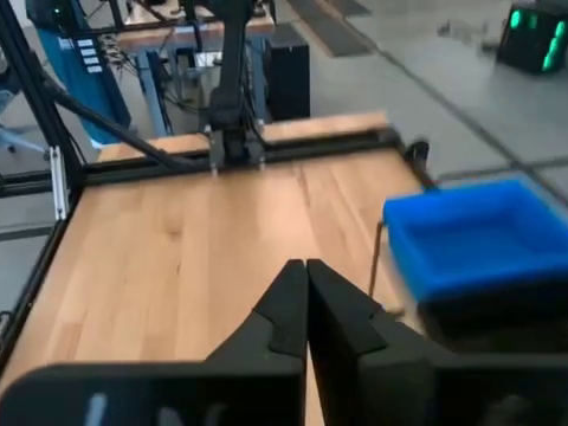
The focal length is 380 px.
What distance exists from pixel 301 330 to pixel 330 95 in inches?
121.92

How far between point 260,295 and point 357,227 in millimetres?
226

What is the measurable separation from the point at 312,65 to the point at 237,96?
2.989 meters

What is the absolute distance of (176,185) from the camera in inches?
33.28

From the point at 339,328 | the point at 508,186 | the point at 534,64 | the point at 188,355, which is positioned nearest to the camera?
the point at 339,328

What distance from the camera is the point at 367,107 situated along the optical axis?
9.254ft

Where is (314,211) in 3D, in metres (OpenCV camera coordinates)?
(0.058, -0.003, 0.752)

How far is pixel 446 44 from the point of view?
370.7cm

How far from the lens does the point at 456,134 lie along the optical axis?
8.026 feet

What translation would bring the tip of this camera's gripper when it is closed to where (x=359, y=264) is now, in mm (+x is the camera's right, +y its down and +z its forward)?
(116, 67, 529)

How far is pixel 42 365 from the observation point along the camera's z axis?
1.723ft

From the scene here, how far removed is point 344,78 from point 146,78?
1759 millimetres

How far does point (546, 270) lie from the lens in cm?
33.4

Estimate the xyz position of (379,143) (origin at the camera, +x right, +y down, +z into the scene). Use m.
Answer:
(0.223, -0.163, 0.912)

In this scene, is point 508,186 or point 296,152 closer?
point 508,186

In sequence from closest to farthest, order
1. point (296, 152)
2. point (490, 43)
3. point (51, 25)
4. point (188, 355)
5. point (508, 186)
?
point (508, 186)
point (188, 355)
point (296, 152)
point (51, 25)
point (490, 43)

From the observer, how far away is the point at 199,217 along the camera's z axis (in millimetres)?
758

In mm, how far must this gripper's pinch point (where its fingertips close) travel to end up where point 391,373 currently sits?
58

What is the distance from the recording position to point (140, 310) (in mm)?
589

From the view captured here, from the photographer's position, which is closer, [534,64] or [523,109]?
[523,109]

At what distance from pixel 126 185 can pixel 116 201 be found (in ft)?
0.195

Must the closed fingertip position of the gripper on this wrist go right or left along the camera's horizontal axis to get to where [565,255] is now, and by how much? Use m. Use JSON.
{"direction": "right", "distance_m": 0.244}

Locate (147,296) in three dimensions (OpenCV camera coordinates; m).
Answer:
(-0.221, 0.134, 0.611)

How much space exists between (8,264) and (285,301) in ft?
7.712

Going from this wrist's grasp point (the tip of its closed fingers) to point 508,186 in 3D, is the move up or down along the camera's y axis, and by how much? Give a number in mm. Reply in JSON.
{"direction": "up", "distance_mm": 47}

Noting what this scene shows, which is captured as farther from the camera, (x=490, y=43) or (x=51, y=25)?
(x=490, y=43)

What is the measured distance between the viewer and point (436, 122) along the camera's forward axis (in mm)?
2572
